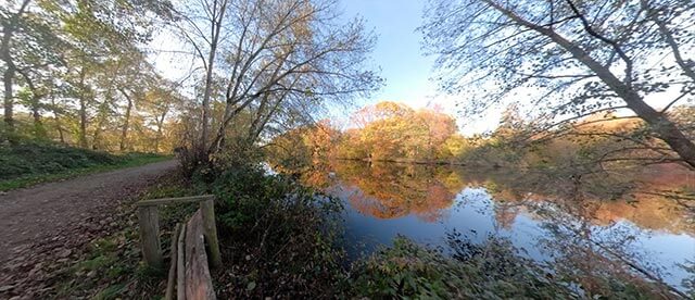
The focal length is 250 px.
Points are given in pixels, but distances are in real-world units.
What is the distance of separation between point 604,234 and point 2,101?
20564 mm

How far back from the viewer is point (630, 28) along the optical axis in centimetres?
287

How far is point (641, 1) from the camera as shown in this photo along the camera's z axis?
2.76 metres

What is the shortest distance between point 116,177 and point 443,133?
28954mm

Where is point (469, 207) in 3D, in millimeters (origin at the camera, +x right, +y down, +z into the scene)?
(5453, 2545, 10961)

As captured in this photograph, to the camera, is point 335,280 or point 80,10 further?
point 80,10

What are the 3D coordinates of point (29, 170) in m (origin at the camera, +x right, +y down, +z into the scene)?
(-10.96, 0.69, 8.48)

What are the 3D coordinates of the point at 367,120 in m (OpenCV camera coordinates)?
(3.07, -4.57, 37.56)

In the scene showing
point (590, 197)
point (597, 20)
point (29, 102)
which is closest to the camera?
point (597, 20)

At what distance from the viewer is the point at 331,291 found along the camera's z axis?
3.92m

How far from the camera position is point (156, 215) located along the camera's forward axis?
3105 mm

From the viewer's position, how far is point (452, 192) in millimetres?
14617

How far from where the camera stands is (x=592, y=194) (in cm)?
397

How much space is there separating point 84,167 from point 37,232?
385 inches

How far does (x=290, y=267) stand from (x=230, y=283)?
106 centimetres

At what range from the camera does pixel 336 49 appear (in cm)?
855

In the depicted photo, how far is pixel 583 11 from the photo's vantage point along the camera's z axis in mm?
3068

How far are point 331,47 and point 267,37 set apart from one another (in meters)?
2.32

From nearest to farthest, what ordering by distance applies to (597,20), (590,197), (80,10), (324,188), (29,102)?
(597,20)
(590,197)
(324,188)
(80,10)
(29,102)

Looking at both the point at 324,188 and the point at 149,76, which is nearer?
the point at 324,188

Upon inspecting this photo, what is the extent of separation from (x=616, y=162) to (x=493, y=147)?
5.27 feet

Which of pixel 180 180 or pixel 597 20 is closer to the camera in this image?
pixel 597 20

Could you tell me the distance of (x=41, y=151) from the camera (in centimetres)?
1020
